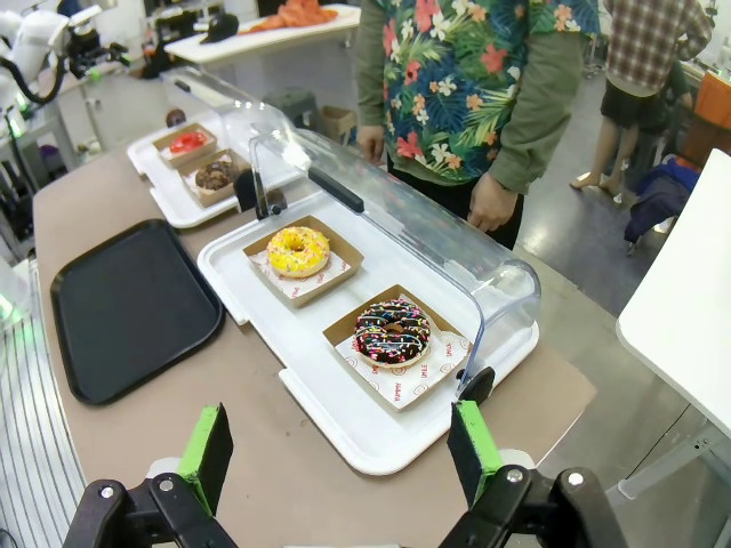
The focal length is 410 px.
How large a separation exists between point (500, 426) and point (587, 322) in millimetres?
1391

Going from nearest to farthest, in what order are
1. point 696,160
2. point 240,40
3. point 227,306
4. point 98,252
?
point 227,306
point 98,252
point 240,40
point 696,160

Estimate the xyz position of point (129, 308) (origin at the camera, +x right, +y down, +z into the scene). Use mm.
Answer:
(-375, 42, 582)

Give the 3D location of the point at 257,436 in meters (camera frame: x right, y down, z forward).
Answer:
(-0.126, 0.179, 0.447)

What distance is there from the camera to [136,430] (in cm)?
44.4

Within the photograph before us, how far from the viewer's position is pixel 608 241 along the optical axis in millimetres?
1970

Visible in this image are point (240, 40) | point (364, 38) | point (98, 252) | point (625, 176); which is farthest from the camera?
point (625, 176)

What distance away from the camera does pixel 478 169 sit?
2.543 ft

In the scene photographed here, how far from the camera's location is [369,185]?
1.488 feet

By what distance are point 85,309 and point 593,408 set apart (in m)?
1.556

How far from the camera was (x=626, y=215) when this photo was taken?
83.93 inches

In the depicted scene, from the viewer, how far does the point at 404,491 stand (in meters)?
0.401

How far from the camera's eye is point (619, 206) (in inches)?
86.52

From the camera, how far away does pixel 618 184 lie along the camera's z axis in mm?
2266

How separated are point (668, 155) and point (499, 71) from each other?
6.597 ft

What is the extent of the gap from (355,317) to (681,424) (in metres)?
1.495

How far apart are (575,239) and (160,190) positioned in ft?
6.406

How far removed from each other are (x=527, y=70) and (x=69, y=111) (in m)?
3.657

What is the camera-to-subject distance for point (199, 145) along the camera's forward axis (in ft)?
2.860

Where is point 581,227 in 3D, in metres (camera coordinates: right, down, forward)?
(1.187, -0.301, 2.053)

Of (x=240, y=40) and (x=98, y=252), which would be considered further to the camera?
(x=240, y=40)

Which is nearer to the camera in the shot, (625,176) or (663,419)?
(663,419)

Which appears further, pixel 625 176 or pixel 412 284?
pixel 625 176
